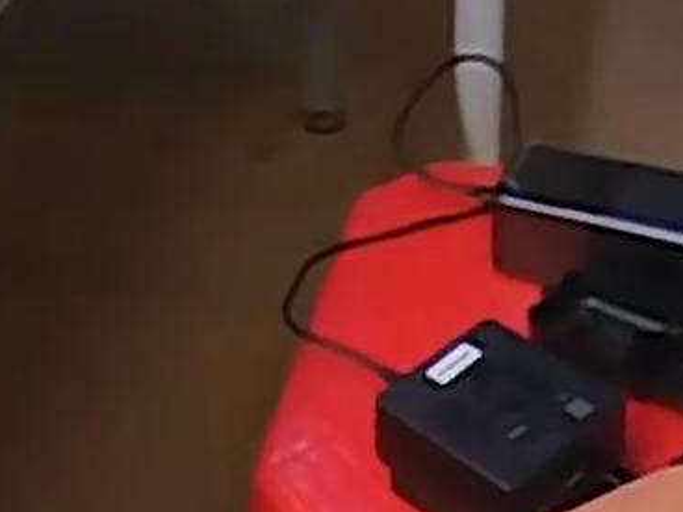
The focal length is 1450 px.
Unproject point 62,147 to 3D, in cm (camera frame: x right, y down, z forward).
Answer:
(-28.2, -11.0, 145.2)

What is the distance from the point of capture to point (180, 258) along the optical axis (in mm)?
1444

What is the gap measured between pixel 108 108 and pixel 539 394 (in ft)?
3.146

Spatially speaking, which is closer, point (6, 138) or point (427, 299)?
point (427, 299)

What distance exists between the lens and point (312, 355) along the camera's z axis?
2.201ft

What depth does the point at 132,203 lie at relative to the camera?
1.460 m

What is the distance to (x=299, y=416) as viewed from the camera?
67.6 centimetres

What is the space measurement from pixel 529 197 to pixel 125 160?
83.0cm

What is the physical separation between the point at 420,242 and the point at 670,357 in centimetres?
15.2

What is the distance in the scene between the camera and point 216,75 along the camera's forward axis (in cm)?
158.0

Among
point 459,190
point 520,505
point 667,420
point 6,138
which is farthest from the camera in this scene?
point 6,138

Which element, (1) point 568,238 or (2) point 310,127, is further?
(2) point 310,127

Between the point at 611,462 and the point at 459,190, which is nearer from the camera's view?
the point at 611,462

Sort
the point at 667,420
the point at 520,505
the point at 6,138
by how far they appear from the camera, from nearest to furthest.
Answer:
the point at 520,505, the point at 667,420, the point at 6,138

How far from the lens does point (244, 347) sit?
1.436 m

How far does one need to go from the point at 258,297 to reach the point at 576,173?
0.765m

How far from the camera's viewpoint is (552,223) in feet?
2.267

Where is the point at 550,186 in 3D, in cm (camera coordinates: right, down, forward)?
(9.9, -3.3, 69.8)

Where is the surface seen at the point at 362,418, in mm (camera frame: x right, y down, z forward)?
(9, 72, 648)

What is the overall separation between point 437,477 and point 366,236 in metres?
0.193

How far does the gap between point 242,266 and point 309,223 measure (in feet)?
0.280

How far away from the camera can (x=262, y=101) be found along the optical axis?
1.557 meters

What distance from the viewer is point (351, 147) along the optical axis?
5.098ft
